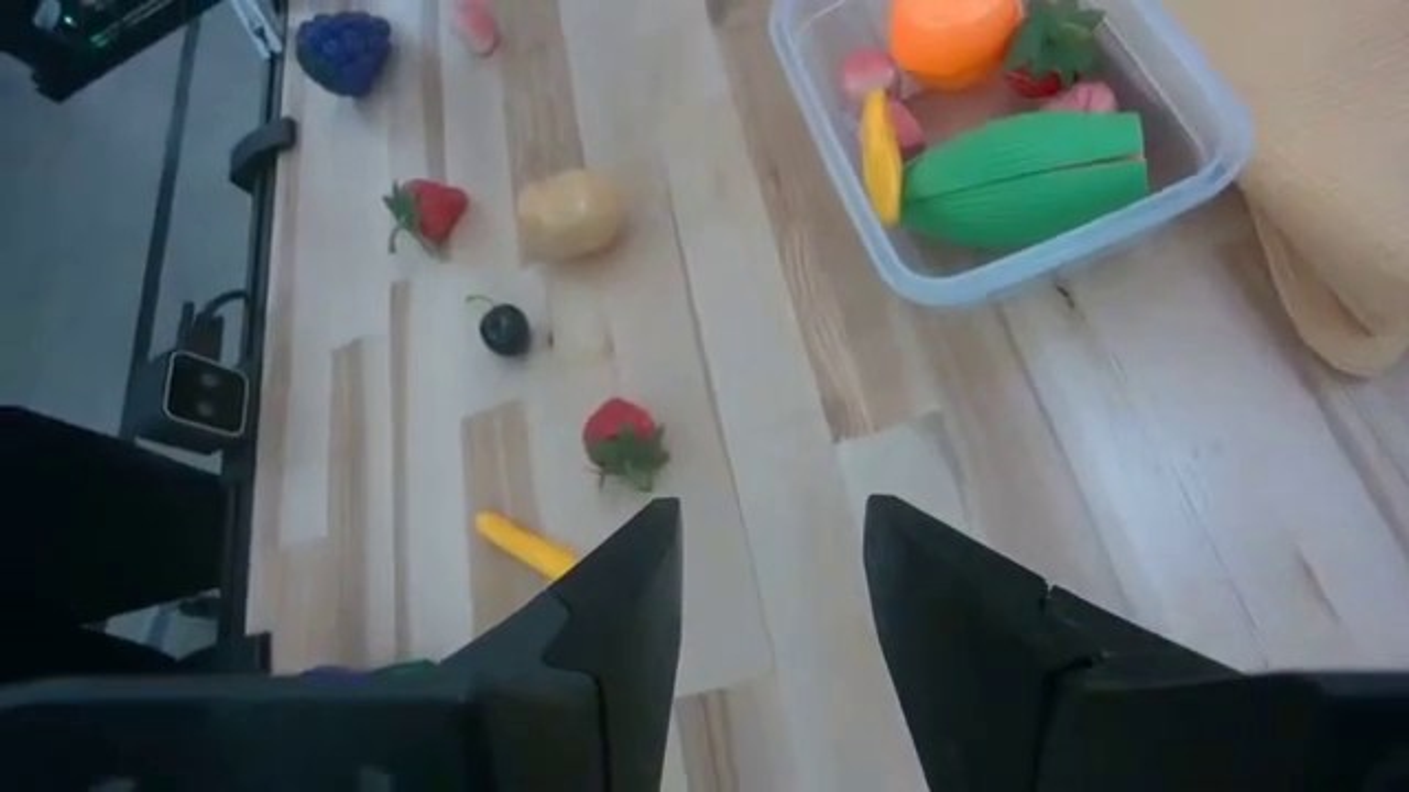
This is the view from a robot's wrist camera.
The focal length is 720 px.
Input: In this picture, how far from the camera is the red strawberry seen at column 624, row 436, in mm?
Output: 293 mm
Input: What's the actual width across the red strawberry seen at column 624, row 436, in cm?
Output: 3.6 cm
